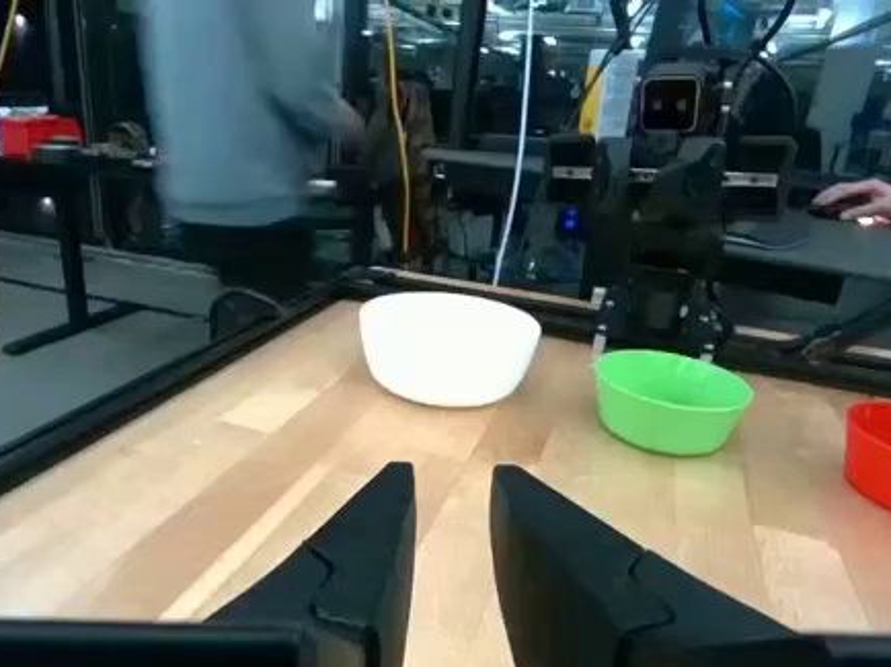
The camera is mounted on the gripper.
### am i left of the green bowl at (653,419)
Yep.

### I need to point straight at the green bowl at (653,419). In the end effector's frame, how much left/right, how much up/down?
Right: 18.6cm and down: 14.3cm.

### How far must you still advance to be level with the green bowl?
35.6cm.

